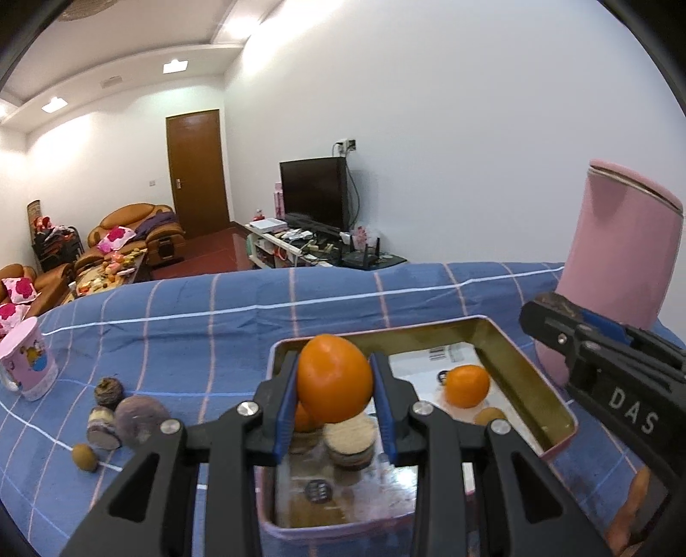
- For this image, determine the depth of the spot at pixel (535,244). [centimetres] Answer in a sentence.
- The depth of the spot at pixel (535,244) is 77.9 centimetres.
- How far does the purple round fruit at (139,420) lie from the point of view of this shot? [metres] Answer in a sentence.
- In this image, the depth of the purple round fruit at (139,420) is roughly 0.134 metres.
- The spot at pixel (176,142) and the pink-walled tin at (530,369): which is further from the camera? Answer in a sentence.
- Ranking the spot at pixel (176,142) and the pink-walled tin at (530,369) by depth, the farther comes out as the spot at pixel (176,142).
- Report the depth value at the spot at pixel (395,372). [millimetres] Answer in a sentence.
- In camera coordinates, the spot at pixel (395,372) has a depth of 228 millimetres.
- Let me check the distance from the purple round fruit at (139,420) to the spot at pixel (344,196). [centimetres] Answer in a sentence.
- As the crow flies, the purple round fruit at (139,420) to the spot at pixel (344,196) is 147.3 centimetres.
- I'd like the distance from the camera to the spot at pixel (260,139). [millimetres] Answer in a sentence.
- The spot at pixel (260,139) appears at a camera distance of 2442 millimetres.
